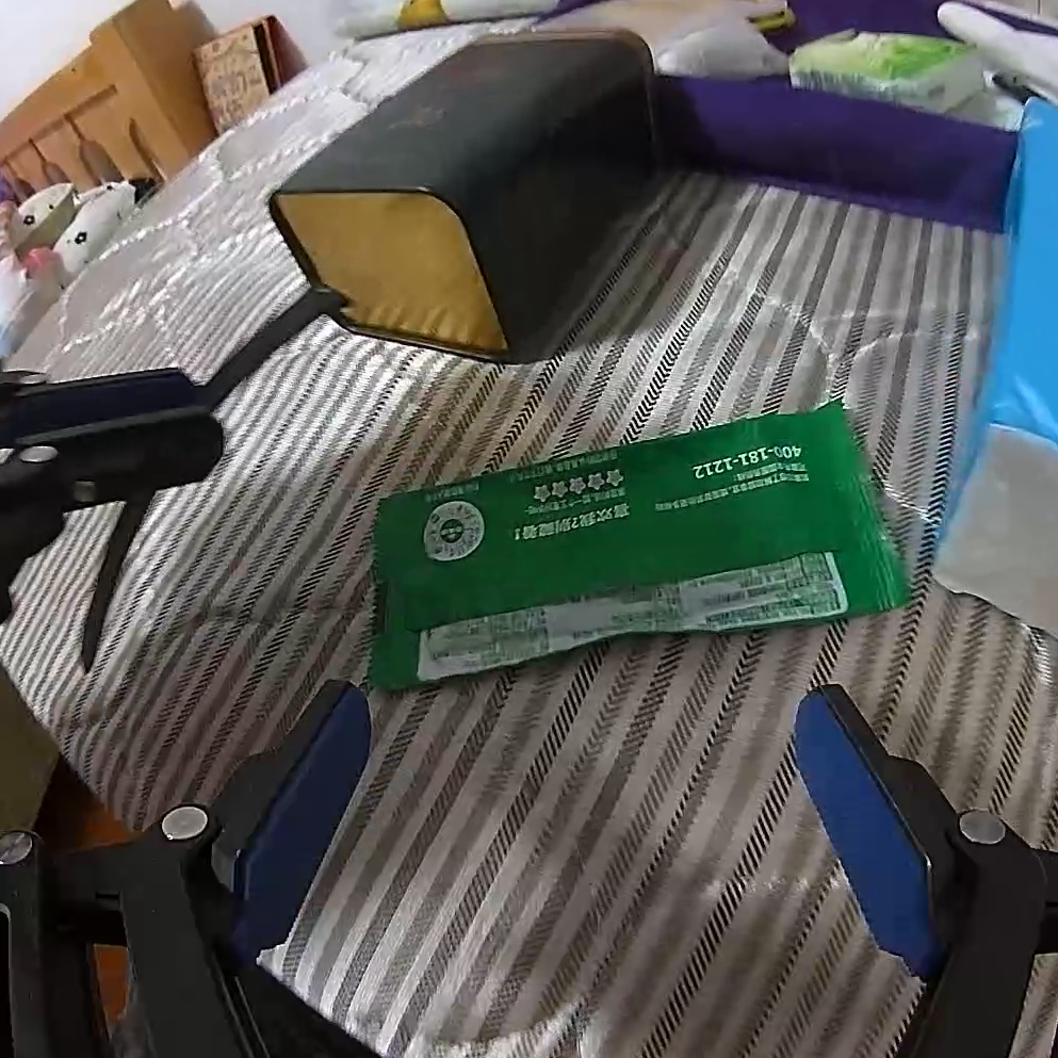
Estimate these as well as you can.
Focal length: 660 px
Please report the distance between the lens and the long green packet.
14.9 centimeters
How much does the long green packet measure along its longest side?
12.4 centimeters
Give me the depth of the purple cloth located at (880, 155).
18.5 centimeters
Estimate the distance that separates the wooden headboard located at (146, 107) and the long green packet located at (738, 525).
103.2 centimeters
